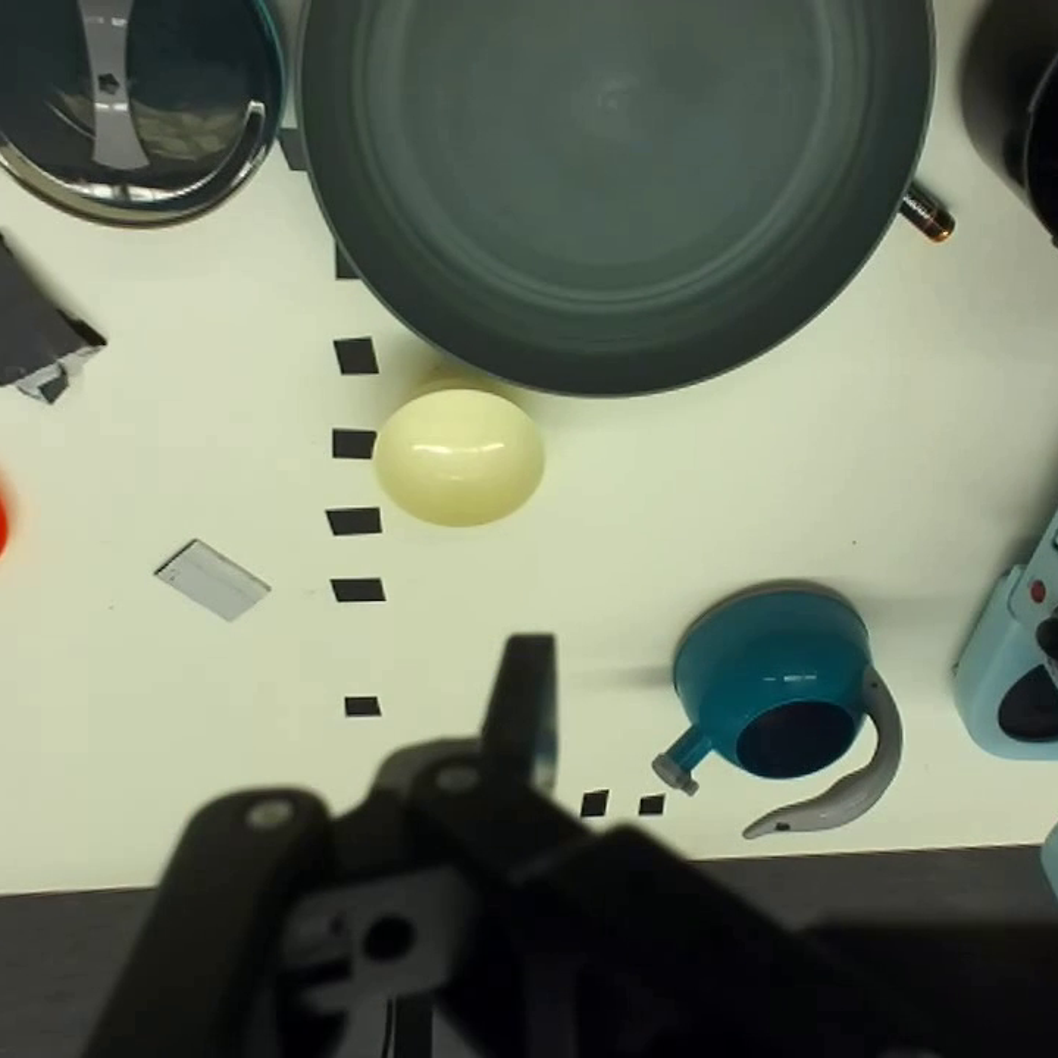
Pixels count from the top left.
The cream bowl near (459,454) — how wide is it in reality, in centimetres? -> 8.0 cm
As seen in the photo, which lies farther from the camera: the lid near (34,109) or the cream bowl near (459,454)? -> The cream bowl
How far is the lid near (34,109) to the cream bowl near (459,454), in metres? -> 0.223 m
